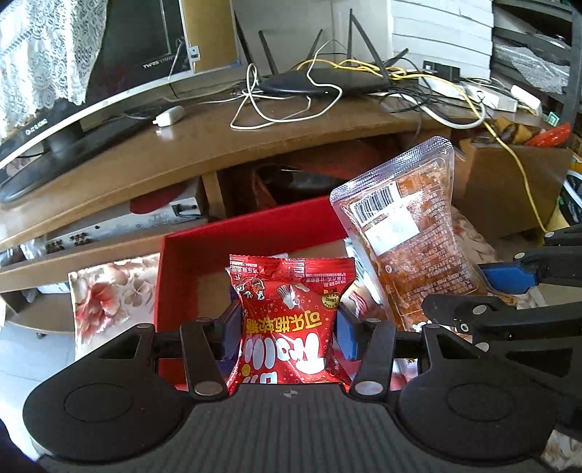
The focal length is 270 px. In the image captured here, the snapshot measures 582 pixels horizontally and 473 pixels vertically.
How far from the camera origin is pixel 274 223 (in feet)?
1.039

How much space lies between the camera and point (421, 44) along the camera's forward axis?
1.712 ft

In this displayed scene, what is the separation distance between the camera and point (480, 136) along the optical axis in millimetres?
364

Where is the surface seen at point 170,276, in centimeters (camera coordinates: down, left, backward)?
(3.3, 12.8, -26.8)

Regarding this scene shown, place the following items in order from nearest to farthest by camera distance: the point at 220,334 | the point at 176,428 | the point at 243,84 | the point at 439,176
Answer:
the point at 176,428 < the point at 220,334 < the point at 439,176 < the point at 243,84

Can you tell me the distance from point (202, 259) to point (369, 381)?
0.289m

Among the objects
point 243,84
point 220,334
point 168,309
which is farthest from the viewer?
point 243,84

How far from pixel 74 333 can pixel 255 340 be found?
0.572 meters

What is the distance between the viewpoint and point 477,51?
524 mm

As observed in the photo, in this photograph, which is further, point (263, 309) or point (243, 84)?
point (243, 84)

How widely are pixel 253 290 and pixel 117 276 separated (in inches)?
11.74

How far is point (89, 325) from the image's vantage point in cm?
27.9

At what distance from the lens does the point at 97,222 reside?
1.130 feet

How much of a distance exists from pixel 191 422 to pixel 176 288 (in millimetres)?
251

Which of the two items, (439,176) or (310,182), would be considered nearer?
(439,176)

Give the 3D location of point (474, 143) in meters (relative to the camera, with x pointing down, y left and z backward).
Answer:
(-0.164, -0.297, -0.344)

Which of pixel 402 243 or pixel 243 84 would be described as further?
pixel 243 84

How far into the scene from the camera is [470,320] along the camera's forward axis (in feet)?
0.317

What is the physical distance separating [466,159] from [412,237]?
1.154 ft

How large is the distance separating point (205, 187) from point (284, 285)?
0.251 m

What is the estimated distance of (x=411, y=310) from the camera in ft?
0.500

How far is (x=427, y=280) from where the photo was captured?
0.451 ft

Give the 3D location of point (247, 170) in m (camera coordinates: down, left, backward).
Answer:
(-0.113, 0.066, -0.400)
